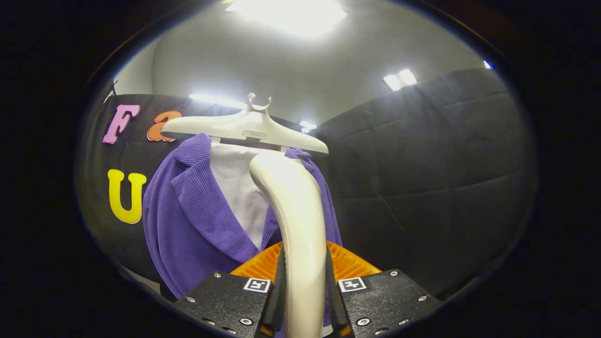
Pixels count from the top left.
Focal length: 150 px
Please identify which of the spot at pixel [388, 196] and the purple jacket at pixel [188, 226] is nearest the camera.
The purple jacket at pixel [188, 226].
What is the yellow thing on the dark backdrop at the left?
A letter U
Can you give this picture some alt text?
A gripper holds a curved white object in front of a purple garment on a white hanger.
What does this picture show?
A fisheye view shows a black and orange gripper holding a curved white object before a purple garment on a white hanger, with colourful letters on a dark backdrop to the left.
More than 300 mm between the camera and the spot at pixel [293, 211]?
Nope.
